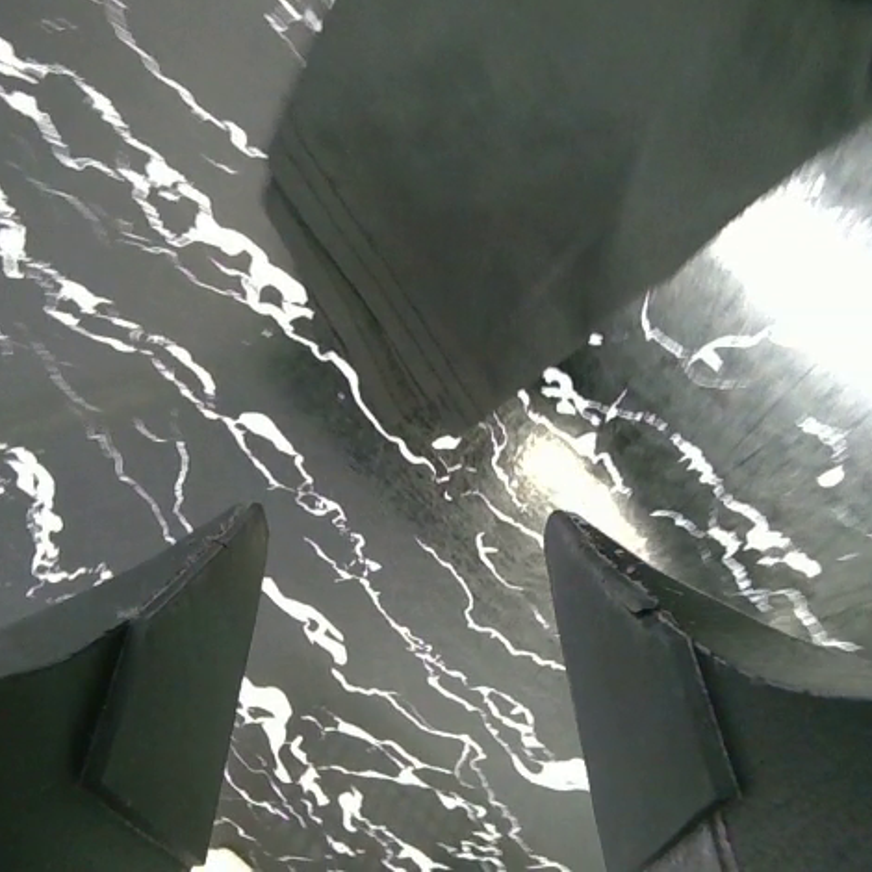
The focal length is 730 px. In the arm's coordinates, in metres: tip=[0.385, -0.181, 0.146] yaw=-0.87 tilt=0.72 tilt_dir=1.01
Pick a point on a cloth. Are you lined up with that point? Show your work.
Cloth: at (509, 156)
Where the gripper would land, going straight down: (497, 424)
Gap right in the picture ≈ 0.002 m
Gap up in the picture ≈ 0.095 m
Picture right, in the arm's axes = (cos(yaw), sin(yaw)) = (cos(-0.87), sin(-0.87)) = (0.645, -0.764)
Picture up, in the arm's axes = (-sin(yaw), cos(yaw)) = (0.764, 0.645)
Move = gap right · picture right + gap up · picture up = 0.002 · (0.645, -0.764) + 0.095 · (0.764, 0.645) = (0.074, 0.060) m
New position = tip + move = (0.385, -0.181) + (0.074, 0.060) = (0.459, -0.121) m
Length of the move = √(0.074² + 0.060²) = 0.095 m
Lined up (within 0.02 m)? 0.095 ≥ 0.02, so no
